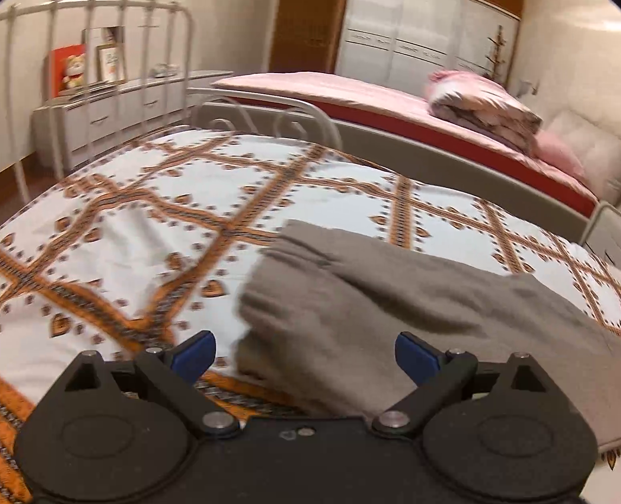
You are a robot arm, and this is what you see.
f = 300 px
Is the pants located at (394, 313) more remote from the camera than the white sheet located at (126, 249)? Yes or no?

no

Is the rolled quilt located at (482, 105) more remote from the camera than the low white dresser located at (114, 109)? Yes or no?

no

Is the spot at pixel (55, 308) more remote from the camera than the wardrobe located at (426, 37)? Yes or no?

no

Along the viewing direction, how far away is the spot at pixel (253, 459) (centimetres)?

4.6

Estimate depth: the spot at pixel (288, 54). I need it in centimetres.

353.4

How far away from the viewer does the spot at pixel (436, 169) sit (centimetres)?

104.3

